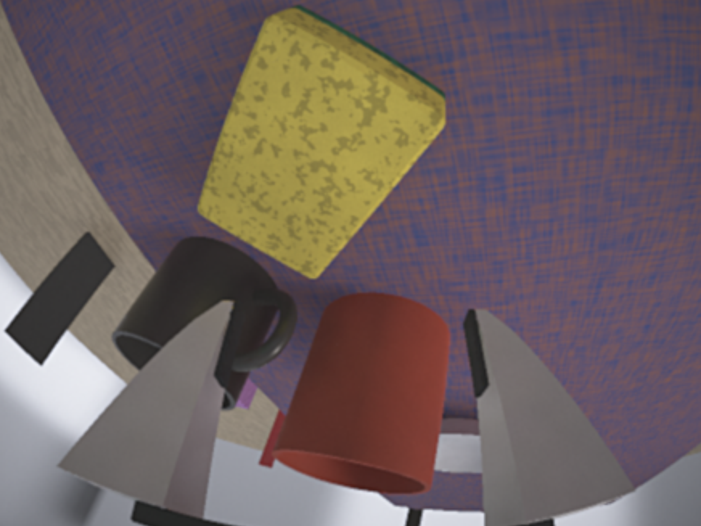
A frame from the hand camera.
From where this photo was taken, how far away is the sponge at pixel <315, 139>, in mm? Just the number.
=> 128
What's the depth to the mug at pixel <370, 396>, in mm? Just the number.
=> 179
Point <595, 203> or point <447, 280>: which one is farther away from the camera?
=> point <447, 280>
